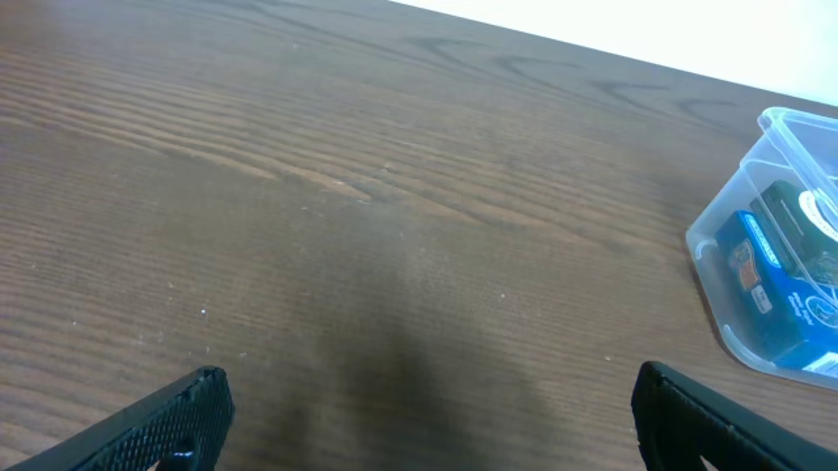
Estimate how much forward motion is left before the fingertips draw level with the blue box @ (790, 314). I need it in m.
0.104
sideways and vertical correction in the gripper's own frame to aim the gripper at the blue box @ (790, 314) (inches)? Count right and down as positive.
(7.4, 2.3)
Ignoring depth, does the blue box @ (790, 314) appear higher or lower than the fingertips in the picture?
higher
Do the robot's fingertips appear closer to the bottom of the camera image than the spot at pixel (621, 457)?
no
